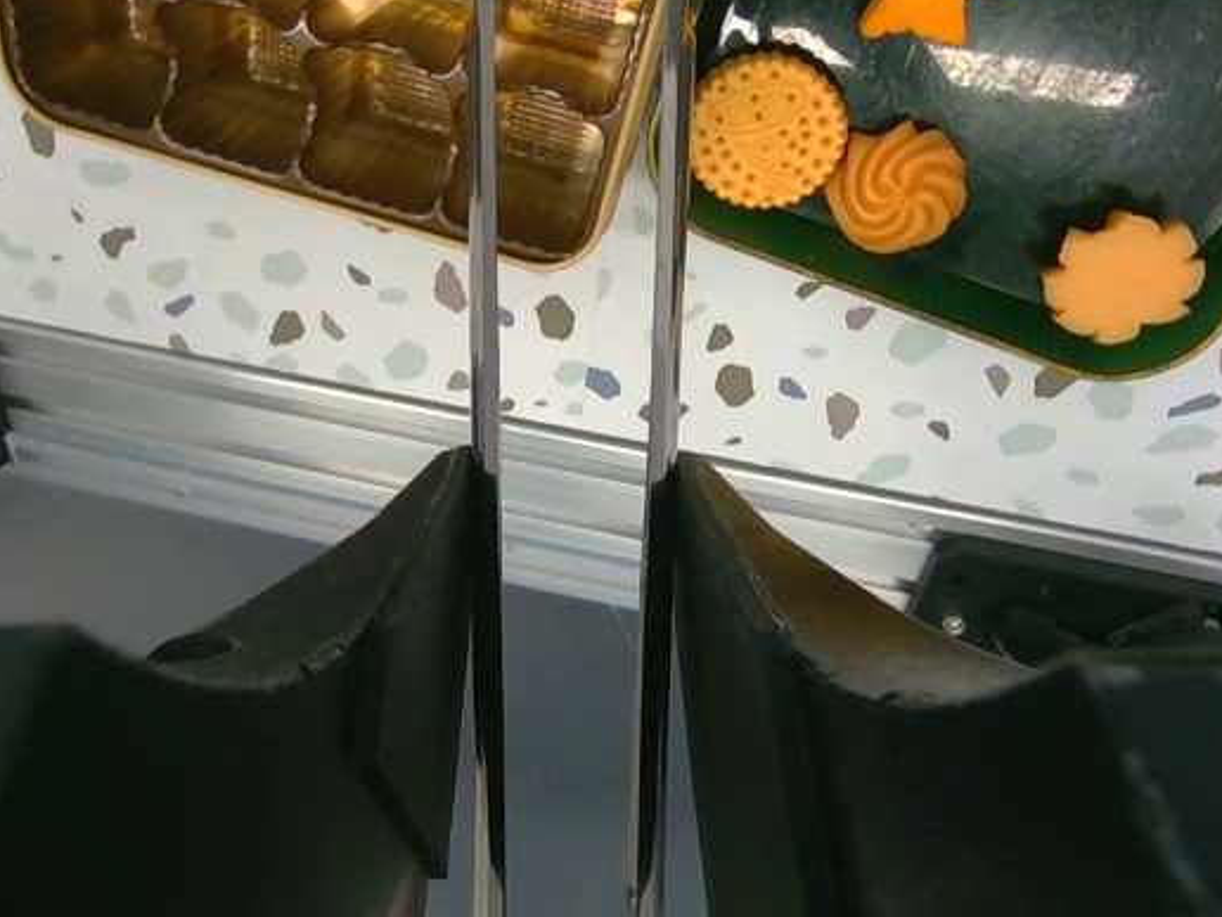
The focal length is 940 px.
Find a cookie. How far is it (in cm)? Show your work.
Location: (770, 117)
Opposite edges: (770, 53), (770, 207)
Size in the image = 207 - 53 = 154 px
Actual size ≈ 4.7 cm
Distance from the camera = focal length × actual size / size in the image = 940 × 4.7 / 154 = 28.7 cm
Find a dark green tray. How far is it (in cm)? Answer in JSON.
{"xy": [1145, 74], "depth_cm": 26.0}
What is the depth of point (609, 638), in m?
0.429
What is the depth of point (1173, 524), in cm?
34.4
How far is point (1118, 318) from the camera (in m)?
0.284
